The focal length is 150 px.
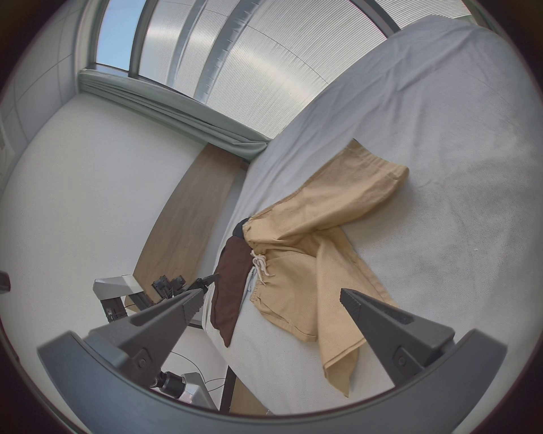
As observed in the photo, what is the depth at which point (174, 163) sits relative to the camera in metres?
1.048

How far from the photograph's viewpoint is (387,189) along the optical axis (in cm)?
17.9

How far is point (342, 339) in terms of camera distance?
126mm

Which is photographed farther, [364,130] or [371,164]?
[364,130]

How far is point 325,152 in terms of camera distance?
0.430m

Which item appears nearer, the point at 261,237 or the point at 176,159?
the point at 261,237

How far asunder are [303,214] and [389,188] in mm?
208

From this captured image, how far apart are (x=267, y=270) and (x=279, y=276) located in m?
0.057

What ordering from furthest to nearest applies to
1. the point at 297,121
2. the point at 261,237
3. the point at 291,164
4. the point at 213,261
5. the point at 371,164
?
1. the point at 213,261
2. the point at 297,121
3. the point at 291,164
4. the point at 261,237
5. the point at 371,164

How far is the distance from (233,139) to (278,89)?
1.786ft

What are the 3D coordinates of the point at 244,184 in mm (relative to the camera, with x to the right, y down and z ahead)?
(-212, -273, 1183)

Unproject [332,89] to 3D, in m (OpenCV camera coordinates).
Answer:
(0.343, -0.710, 0.613)

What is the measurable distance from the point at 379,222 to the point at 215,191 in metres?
1.148

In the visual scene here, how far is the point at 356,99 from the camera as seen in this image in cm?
39.1

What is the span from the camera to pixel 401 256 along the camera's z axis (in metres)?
0.159

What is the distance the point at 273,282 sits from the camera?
1.209 ft

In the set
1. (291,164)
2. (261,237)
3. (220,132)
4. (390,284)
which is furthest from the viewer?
(220,132)

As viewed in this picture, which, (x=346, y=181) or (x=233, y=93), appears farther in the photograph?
(x=233, y=93)

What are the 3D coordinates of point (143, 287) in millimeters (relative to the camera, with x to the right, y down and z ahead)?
(-777, 427, 669)

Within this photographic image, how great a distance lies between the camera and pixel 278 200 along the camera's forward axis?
1.824 feet

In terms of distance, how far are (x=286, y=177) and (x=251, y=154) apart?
0.793m

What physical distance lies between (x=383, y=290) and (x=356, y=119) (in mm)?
455

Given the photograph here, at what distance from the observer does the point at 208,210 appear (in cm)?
106.4
